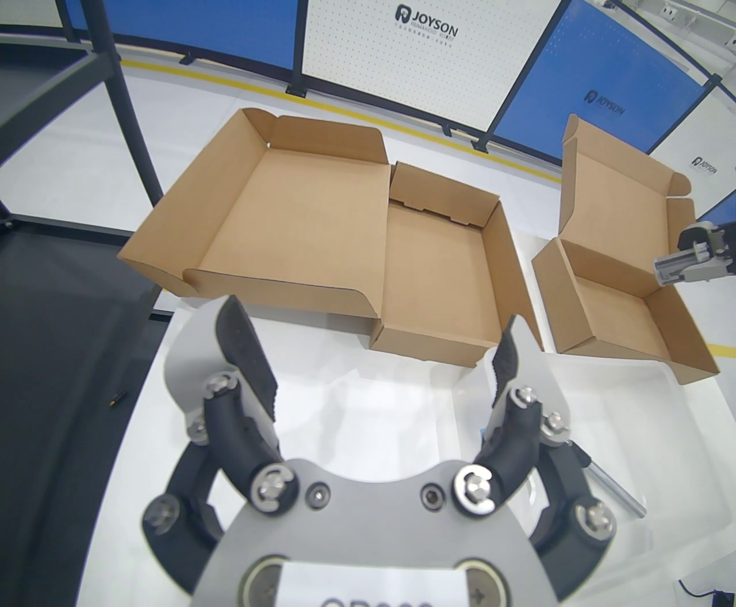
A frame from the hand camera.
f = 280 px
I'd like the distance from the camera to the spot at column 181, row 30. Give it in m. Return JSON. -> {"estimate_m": 1.55}
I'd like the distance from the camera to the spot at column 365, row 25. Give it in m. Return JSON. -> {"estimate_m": 1.57}
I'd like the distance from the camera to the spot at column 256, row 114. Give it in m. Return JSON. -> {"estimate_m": 0.42}
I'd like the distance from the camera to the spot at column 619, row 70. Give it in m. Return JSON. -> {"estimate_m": 1.72}
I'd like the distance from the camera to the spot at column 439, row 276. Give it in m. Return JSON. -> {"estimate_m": 0.45}
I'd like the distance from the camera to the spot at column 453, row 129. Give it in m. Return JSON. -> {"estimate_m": 2.20}
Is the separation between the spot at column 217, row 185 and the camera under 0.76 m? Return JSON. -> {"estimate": true}
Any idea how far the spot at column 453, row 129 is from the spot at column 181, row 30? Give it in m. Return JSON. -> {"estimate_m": 1.98}
